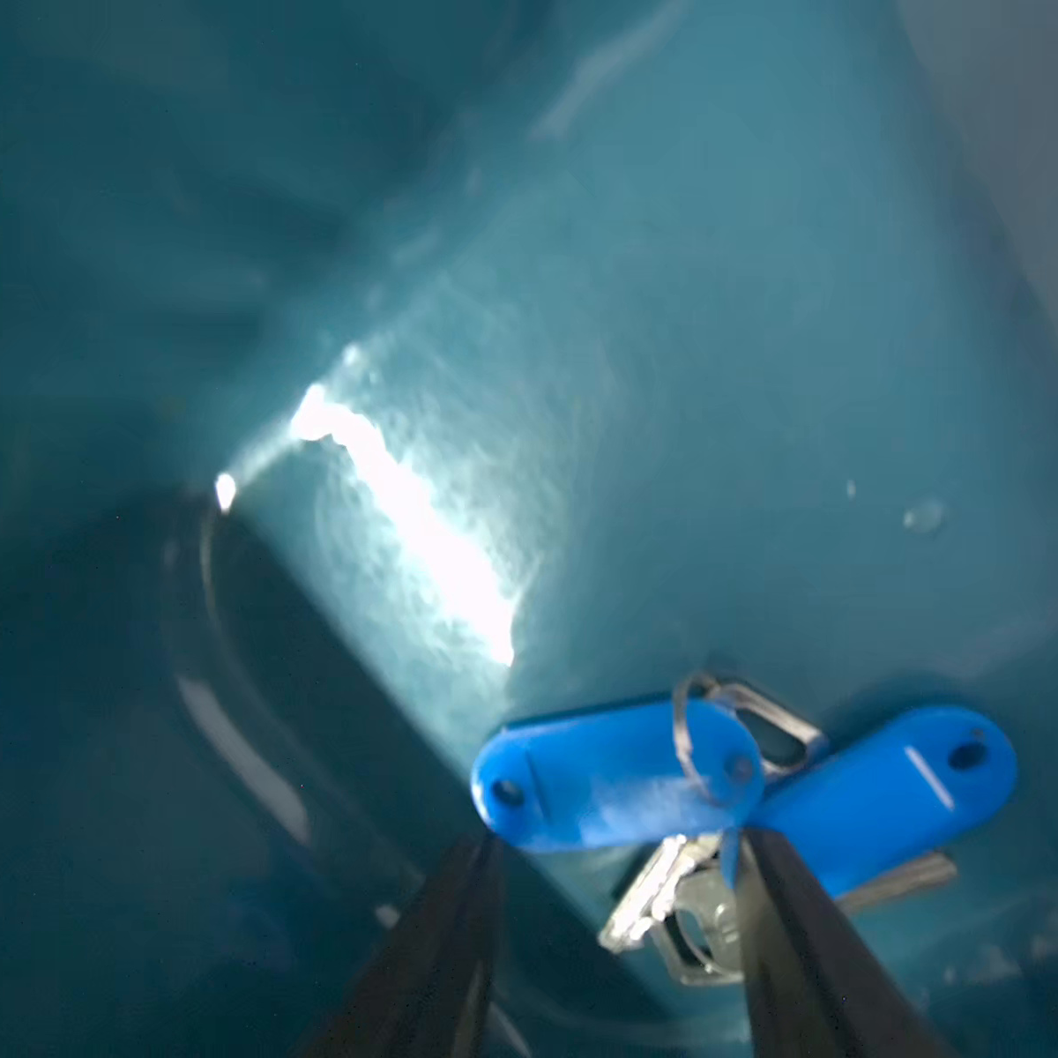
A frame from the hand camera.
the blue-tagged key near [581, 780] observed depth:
9.5 centimeters.
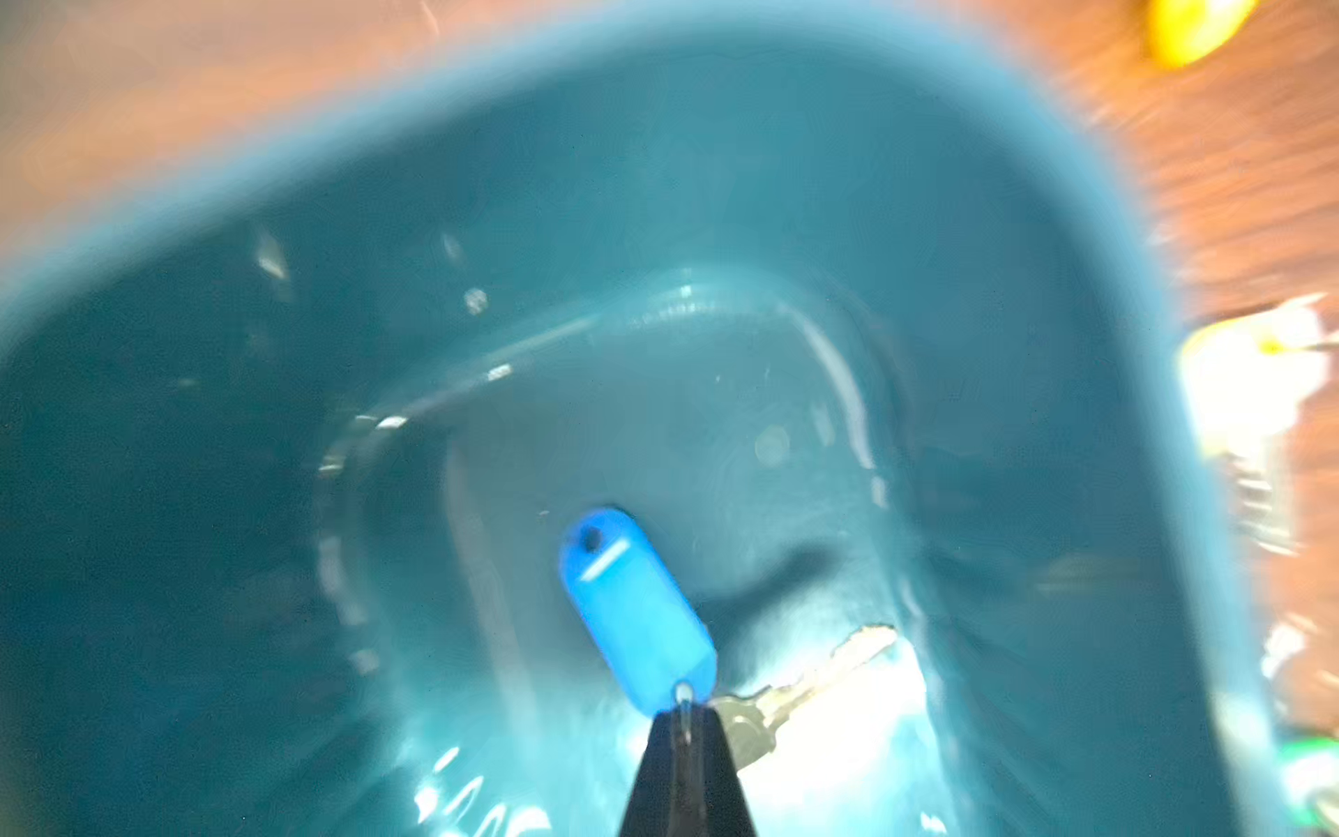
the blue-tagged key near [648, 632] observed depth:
9.4 centimeters.
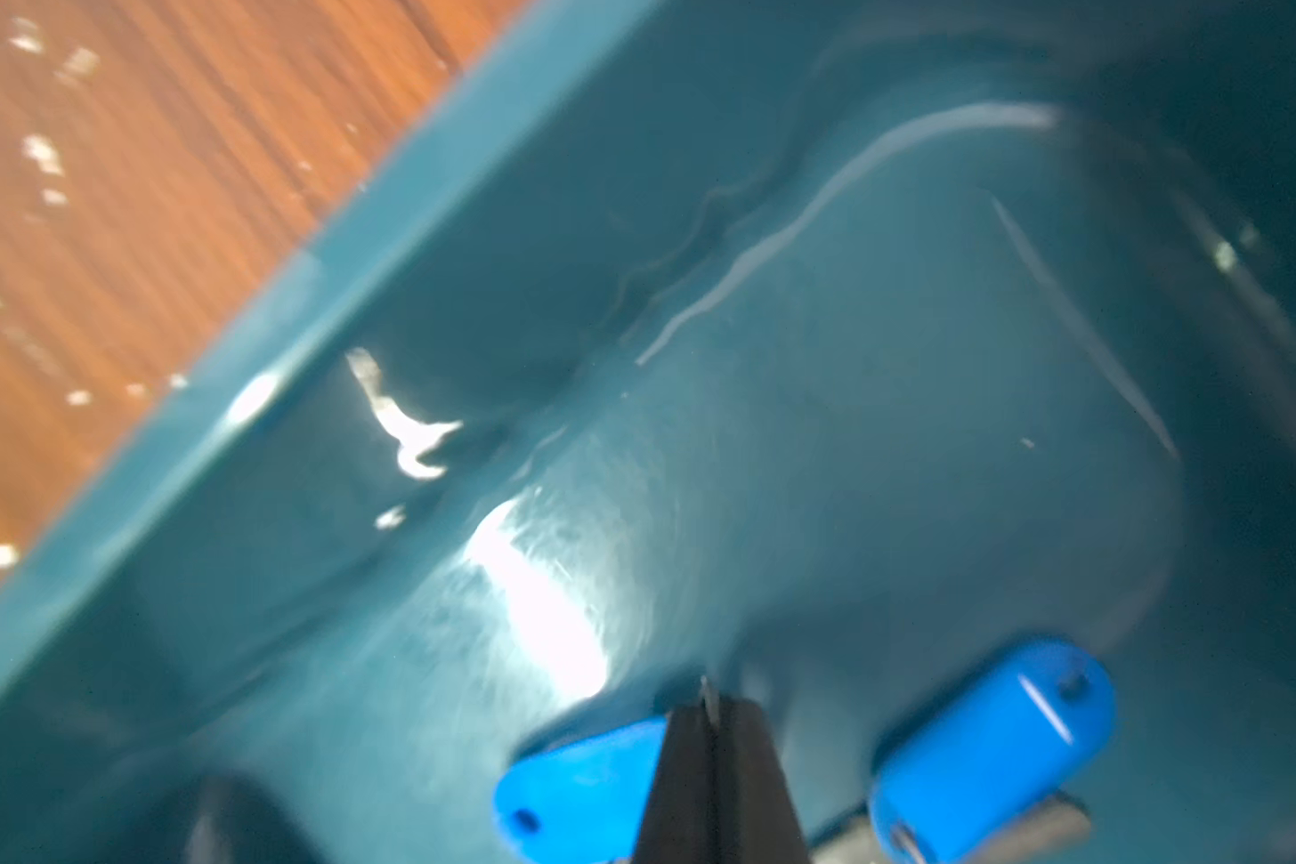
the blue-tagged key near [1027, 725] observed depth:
10.6 centimeters.
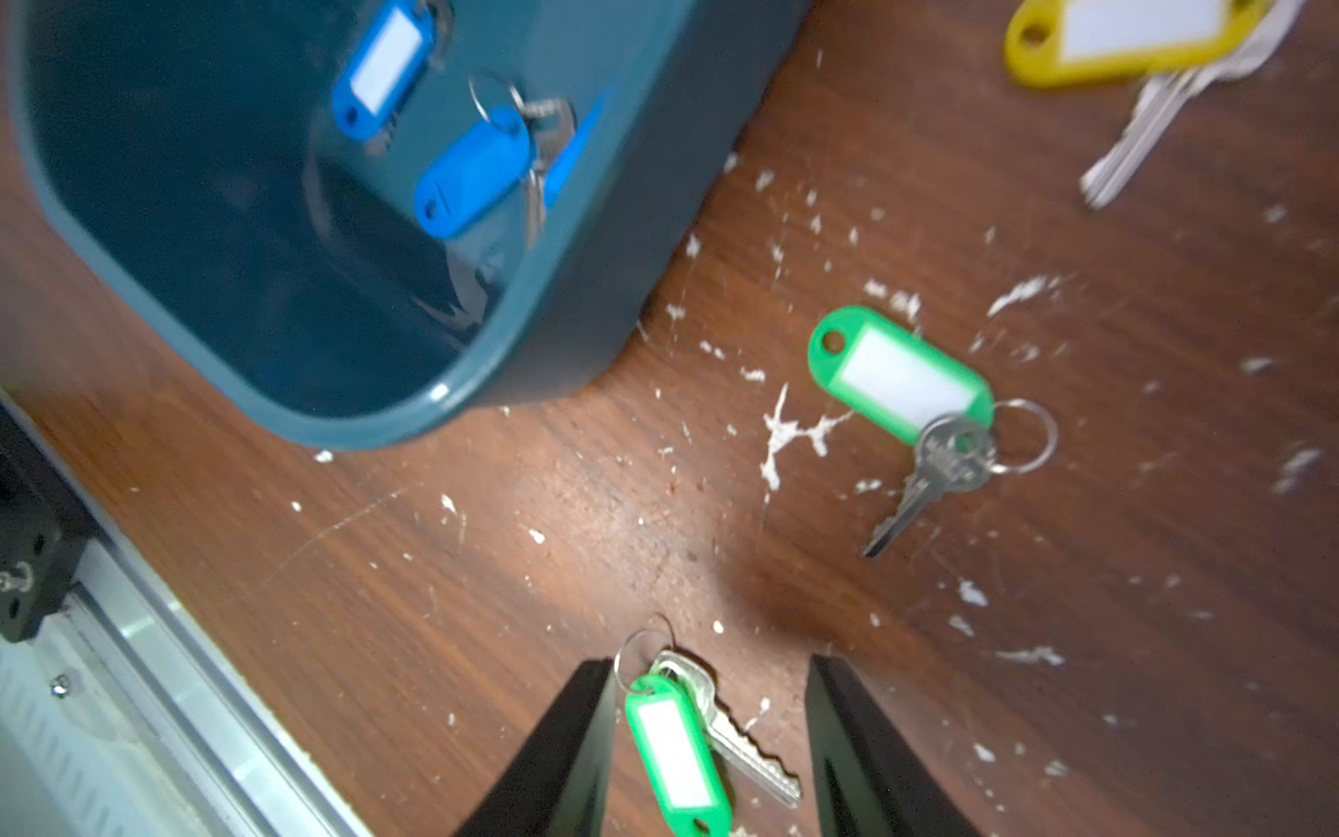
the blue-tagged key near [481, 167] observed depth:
15.1 centimeters.
